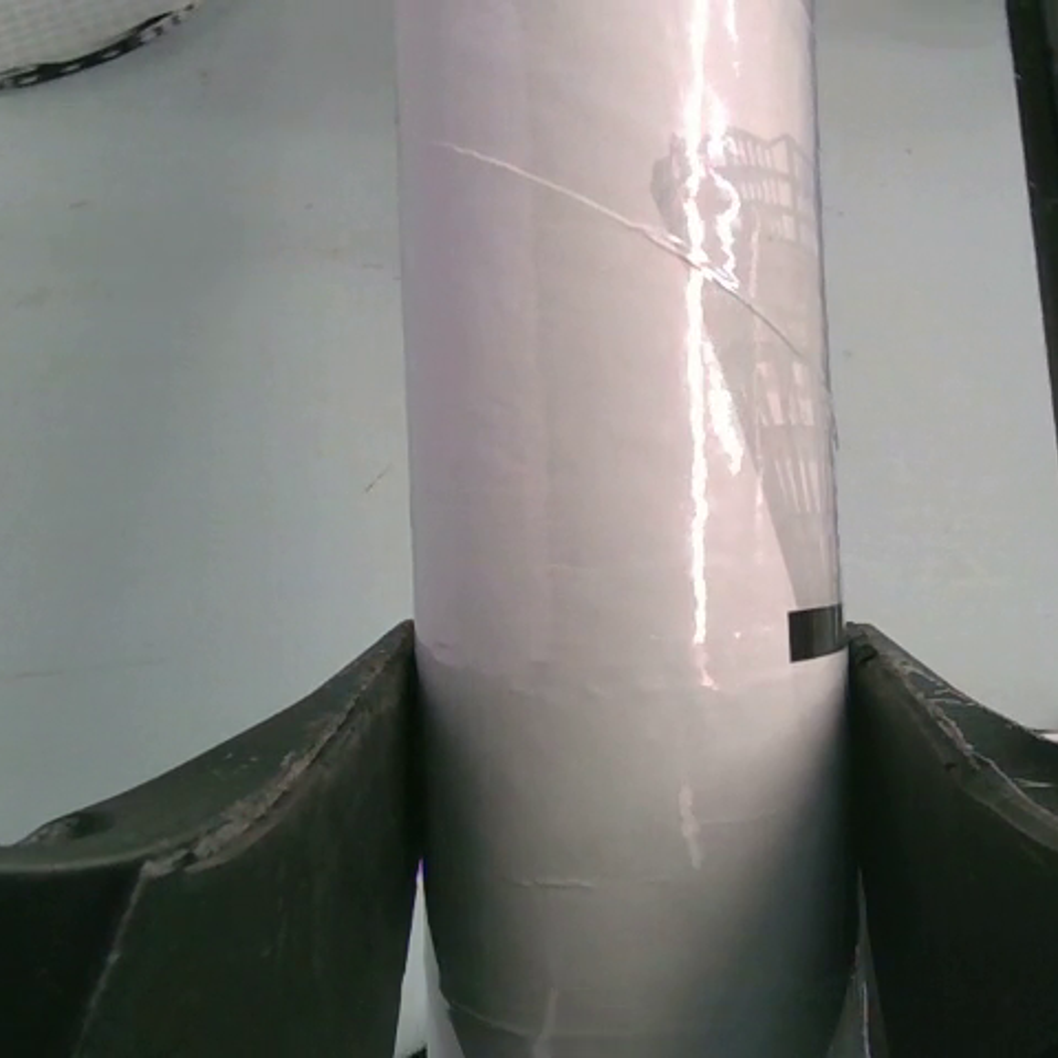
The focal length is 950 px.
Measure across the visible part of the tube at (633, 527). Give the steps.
Physical size ≈ 5.3 cm
Endpoints: (414, 536), (833, 520)
Size in the image = √((833 − 414)² + (536 − 520)²) = 419 px
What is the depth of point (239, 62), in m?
0.452
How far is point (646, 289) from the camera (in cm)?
10.9
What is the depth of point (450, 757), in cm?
11.6
